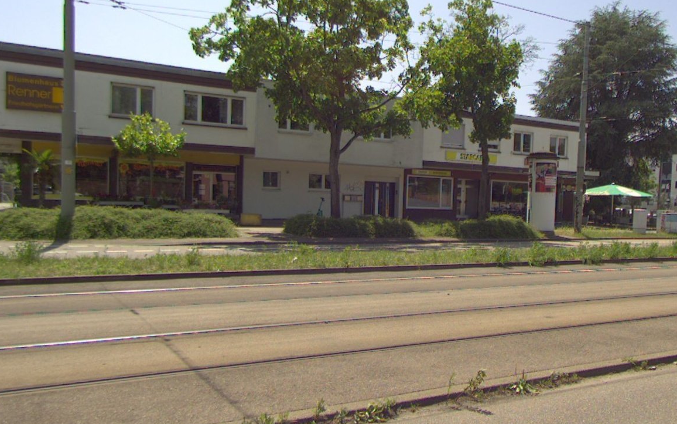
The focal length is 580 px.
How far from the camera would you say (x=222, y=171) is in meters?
32.4

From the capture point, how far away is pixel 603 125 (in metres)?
47.1

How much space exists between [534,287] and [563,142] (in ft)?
104

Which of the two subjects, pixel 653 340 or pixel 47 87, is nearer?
pixel 653 340

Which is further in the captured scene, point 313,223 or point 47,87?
point 47,87

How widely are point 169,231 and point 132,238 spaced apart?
5.02 feet

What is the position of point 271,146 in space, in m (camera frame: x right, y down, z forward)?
(-3.37, -3.14, 29.44)

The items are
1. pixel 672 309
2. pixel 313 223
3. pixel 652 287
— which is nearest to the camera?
pixel 672 309

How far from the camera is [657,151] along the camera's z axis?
48.3 metres

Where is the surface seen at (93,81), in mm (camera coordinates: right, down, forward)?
(-10569, -5448, 25796)

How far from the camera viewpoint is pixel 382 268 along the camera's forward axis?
39.3 feet

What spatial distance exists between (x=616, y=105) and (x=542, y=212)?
2239cm

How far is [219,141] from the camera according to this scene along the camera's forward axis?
93.1 feet

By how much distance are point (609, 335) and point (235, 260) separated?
7025mm

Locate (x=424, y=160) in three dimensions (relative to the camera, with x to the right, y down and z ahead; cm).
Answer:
(515, -288, 3393)

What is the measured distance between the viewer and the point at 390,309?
7.98 meters

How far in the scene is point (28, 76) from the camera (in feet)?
80.7

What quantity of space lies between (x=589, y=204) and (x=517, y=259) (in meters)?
30.6

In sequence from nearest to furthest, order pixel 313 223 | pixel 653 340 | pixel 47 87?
pixel 653 340 < pixel 313 223 < pixel 47 87

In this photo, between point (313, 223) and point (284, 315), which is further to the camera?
point (313, 223)

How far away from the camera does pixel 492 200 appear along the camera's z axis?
3888 cm

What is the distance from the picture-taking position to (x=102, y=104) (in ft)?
85.3

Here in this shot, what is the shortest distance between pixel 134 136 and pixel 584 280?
18852 millimetres
